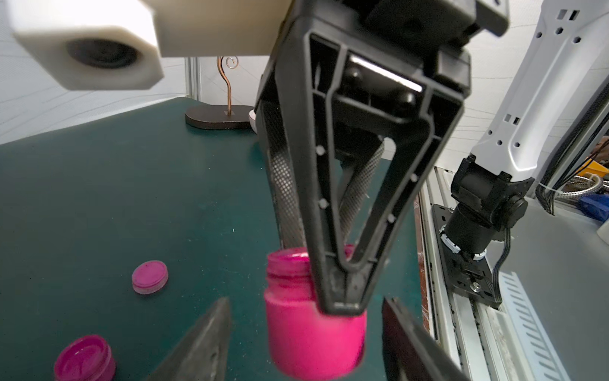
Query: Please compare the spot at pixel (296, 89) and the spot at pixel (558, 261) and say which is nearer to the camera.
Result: the spot at pixel (296, 89)
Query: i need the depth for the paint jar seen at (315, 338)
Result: roughly 8.4 centimetres
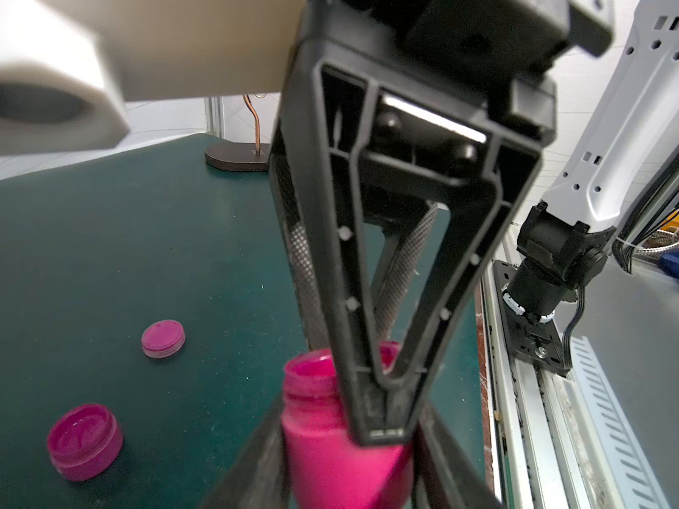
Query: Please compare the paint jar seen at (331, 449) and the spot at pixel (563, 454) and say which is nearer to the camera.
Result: the paint jar seen at (331, 449)
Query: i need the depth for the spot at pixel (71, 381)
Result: roughly 24.3 centimetres
